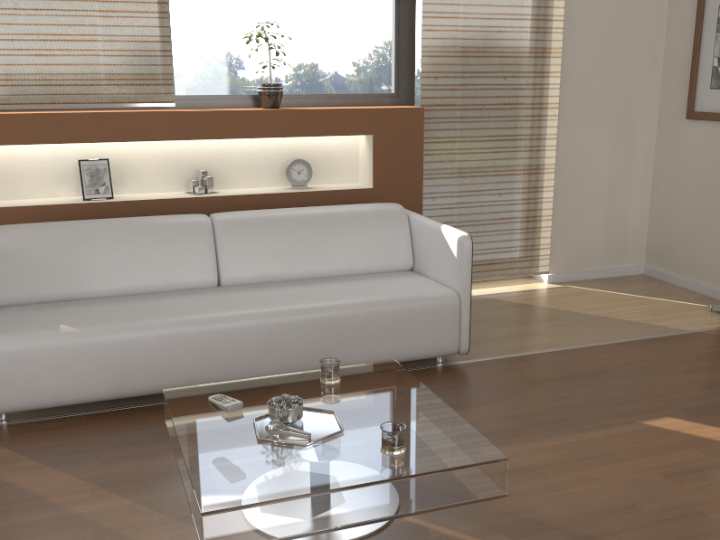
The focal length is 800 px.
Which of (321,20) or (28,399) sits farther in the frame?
(321,20)

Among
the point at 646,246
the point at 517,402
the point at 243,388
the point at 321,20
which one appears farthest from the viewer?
the point at 646,246

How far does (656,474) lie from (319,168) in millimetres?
2838

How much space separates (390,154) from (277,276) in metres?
1.20

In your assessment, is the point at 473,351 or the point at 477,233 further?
the point at 477,233

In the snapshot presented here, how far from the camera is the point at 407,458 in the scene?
2.34 metres

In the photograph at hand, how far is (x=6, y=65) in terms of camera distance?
4.12 m

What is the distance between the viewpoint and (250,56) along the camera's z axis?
4.48 meters

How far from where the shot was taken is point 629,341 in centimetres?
430

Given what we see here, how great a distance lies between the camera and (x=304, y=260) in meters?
4.13

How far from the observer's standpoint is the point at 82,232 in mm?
3824

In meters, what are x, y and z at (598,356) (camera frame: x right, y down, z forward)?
(1.21, 0.44, 4.06)

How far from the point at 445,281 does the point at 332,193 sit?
1.10 meters

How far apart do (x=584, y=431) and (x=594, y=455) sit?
22cm

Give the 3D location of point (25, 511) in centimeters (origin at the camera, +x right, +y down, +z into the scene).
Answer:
(-110, 80, 264)

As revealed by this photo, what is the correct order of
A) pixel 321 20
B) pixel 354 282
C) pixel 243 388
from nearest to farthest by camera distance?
pixel 243 388 < pixel 354 282 < pixel 321 20

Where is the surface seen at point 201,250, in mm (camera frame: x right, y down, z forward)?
(-784, -97, 3977)

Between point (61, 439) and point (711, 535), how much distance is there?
94.0 inches

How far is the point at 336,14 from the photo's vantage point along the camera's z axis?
4.89 metres

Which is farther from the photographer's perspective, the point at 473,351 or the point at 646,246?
the point at 646,246

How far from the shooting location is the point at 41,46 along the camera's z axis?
4159 millimetres

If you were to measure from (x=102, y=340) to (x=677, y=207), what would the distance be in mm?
3900

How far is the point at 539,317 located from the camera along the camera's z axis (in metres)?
4.73
